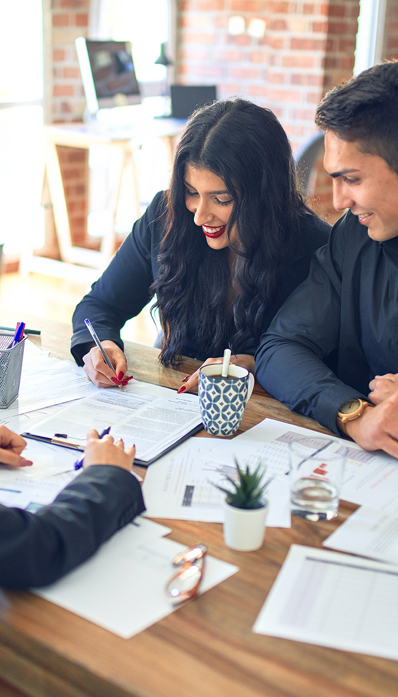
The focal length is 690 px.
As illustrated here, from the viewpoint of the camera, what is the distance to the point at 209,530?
35.7 inches

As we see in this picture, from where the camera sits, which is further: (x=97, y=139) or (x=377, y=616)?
(x=97, y=139)

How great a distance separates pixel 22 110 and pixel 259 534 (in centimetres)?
415

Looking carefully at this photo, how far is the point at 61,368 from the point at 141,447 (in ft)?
1.47

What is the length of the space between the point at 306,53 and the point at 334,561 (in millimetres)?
4387

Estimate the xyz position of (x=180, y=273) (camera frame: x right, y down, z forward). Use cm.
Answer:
(-5, -19, 171)

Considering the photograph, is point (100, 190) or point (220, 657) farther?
point (100, 190)

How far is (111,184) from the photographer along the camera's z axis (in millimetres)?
4871

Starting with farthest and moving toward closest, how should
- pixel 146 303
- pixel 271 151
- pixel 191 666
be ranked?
pixel 146 303
pixel 271 151
pixel 191 666

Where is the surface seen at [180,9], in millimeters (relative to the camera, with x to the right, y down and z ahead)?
(-137, -2559, 5238)

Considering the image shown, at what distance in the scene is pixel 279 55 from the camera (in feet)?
15.5

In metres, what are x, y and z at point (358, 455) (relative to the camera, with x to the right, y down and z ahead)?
(0.26, 0.18, 1.14)

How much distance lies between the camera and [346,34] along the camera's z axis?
4641 mm

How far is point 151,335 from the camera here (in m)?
3.73

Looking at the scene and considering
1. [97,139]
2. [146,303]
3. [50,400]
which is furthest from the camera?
[97,139]

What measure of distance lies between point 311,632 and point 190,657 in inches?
5.2

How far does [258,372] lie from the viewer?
1.46 metres

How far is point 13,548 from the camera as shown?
0.78 metres

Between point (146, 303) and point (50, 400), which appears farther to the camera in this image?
point (146, 303)

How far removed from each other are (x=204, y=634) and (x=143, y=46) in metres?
5.04

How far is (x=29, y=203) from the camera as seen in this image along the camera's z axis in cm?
459

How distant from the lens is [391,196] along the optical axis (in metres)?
1.34

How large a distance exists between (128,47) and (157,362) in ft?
11.7
